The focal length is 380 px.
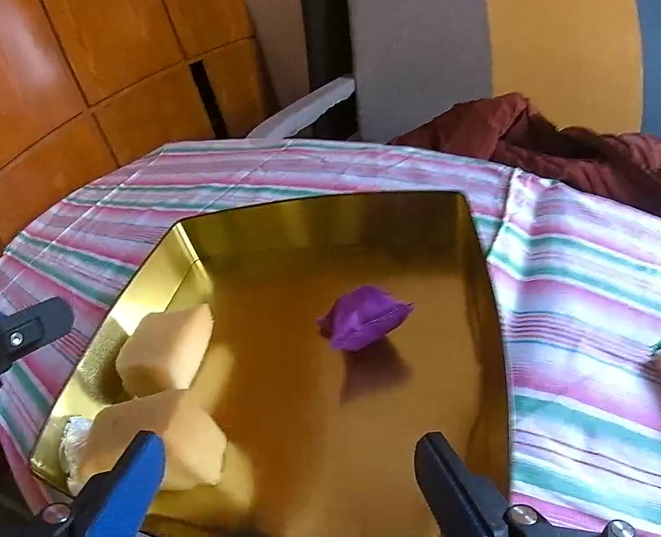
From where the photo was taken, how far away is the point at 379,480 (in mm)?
186

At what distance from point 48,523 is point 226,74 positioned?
1.389 metres

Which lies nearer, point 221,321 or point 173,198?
point 221,321

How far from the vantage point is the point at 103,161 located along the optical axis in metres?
0.875

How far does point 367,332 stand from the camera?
23.6 cm

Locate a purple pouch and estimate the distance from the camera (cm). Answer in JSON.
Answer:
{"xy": [362, 319], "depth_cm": 23.5}

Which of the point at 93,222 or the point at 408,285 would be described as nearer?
the point at 408,285

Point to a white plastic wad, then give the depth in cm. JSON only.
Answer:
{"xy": [74, 436], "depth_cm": 19.3}

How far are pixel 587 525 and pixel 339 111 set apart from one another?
1090 millimetres

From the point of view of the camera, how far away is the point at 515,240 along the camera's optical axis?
1.079ft

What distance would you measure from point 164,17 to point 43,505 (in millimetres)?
1253

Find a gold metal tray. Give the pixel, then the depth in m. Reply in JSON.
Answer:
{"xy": [491, 331], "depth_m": 0.205}

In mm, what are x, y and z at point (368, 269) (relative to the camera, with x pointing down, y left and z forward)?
(0, -32, 322)

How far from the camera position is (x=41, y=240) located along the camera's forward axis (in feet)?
1.961

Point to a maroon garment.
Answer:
[600, 152]

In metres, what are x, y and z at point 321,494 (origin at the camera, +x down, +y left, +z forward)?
(0.125, 0.003, 0.185)

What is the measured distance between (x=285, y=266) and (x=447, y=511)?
0.285 meters

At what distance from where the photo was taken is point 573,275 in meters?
0.278

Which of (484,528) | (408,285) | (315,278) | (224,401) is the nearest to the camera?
(484,528)

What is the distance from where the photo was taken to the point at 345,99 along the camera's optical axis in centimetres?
99.7

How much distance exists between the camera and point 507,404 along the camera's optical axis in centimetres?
15.3
